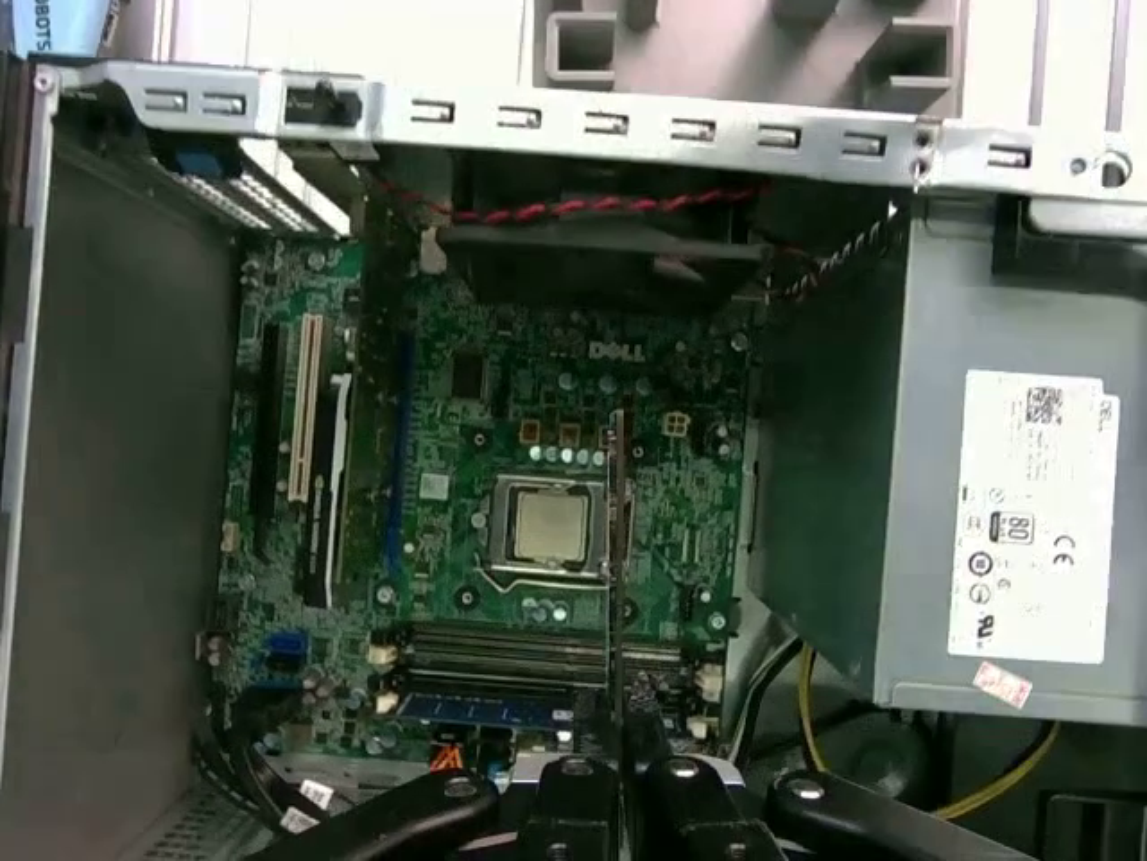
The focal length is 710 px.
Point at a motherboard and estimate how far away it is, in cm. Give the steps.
Location: (416, 555)
Opposite edges: (228, 489), (737, 531)
Size in pixels = √((737 − 228)² + (531 − 489)²) = 511 px
Real size ≈ 24.3 cm
Depth = focal length × real size / size in pixels = 710 × 24.3 / 511 = 33.8 cm
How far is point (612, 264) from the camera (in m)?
0.223
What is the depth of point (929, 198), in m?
0.192
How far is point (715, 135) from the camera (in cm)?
17.9
